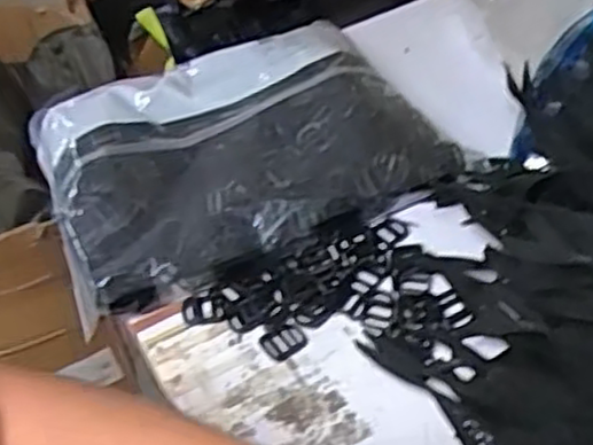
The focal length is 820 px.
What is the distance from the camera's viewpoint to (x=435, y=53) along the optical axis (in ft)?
2.915

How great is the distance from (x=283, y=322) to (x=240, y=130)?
0.641 ft

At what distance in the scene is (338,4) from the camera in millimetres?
1126

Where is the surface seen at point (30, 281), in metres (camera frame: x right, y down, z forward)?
(-0.353, 0.078, 1.098)

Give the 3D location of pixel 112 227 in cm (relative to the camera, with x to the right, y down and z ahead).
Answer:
(-15.2, 0.4, 68.3)

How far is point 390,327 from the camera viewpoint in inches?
25.28

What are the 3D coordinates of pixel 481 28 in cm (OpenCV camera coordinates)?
(19.9, -20.9, 87.0)

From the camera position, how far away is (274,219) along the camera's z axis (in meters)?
0.682

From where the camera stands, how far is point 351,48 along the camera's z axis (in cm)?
78.7

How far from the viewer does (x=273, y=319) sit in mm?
657

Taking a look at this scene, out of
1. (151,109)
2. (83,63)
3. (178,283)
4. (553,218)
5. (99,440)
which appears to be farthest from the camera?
(83,63)

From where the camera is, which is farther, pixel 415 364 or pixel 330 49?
pixel 330 49

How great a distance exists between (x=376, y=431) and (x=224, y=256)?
0.191m

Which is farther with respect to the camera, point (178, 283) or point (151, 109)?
point (151, 109)

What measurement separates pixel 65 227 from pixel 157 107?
0.141m

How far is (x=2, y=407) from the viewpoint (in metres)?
0.383

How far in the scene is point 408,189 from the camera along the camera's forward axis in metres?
0.704

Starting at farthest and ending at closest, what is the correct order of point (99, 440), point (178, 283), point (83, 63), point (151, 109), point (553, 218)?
point (83, 63)
point (151, 109)
point (178, 283)
point (553, 218)
point (99, 440)

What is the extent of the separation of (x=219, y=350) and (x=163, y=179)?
166 millimetres

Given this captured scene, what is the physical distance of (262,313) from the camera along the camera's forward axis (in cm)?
66.1

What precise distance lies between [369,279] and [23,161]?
66.2 centimetres

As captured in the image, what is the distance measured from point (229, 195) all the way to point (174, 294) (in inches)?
3.94
